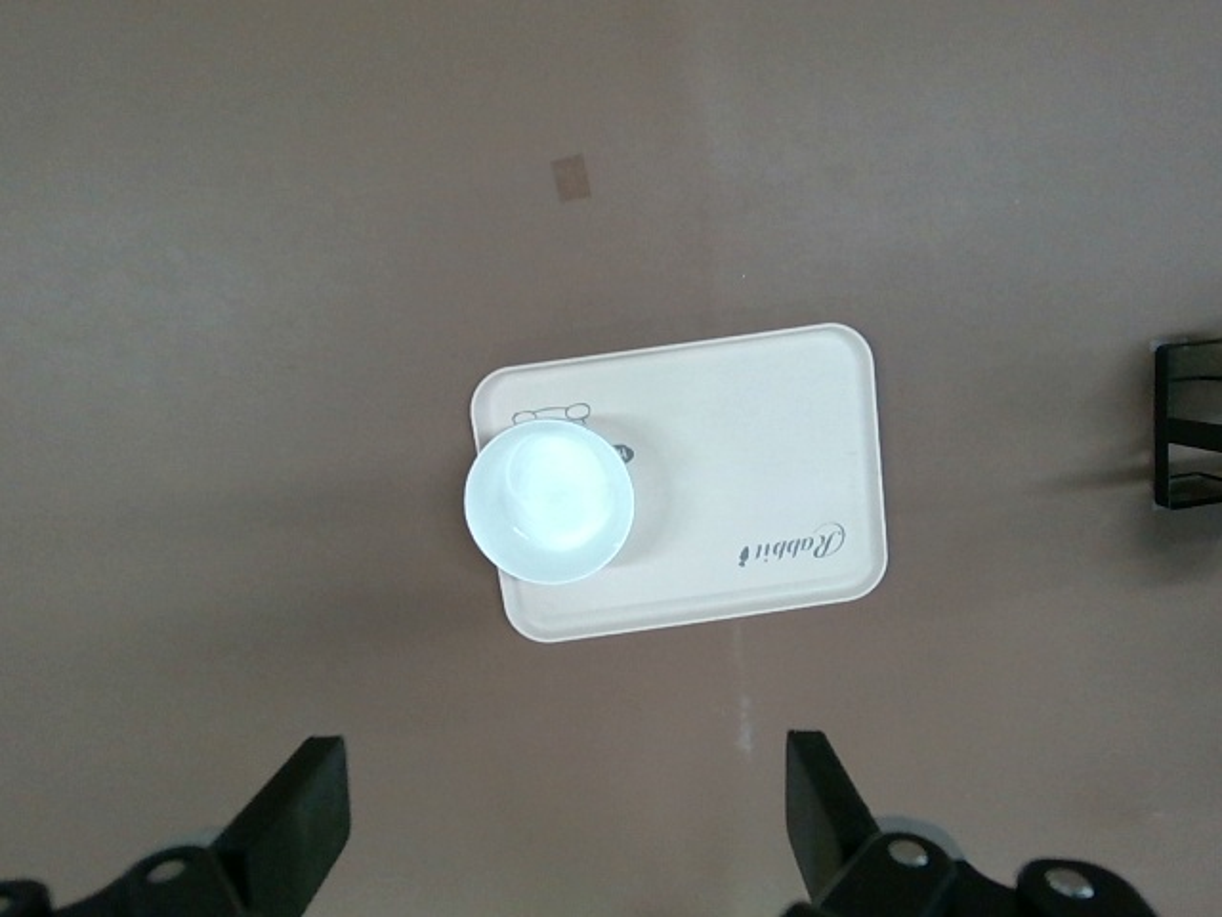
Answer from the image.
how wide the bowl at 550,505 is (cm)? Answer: The bowl at 550,505: about 12.3 cm.
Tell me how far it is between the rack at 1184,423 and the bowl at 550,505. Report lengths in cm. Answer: Just about 48.5 cm.
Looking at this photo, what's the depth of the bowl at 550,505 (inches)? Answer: 22.2 in or so.
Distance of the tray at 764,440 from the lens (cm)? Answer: 57.5 cm or so.
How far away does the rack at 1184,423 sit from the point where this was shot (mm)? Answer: Maybe 556 mm.
